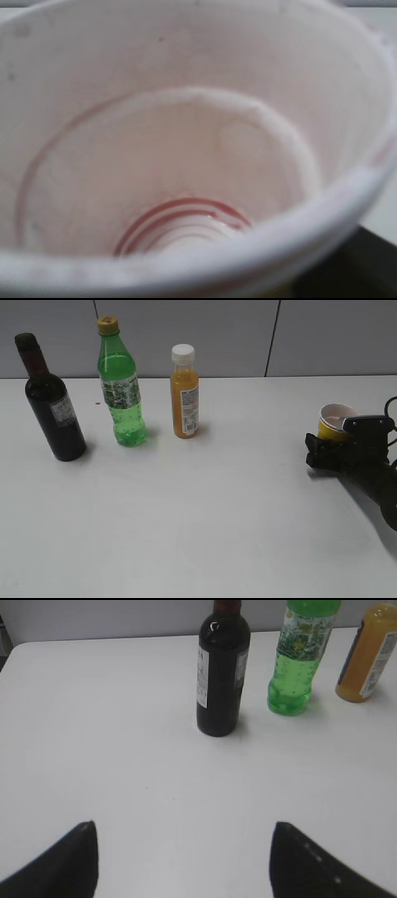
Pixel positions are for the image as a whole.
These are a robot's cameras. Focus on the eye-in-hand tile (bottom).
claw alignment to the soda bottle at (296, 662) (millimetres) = right: 149, then up: 30
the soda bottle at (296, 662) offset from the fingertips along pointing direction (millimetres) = 354
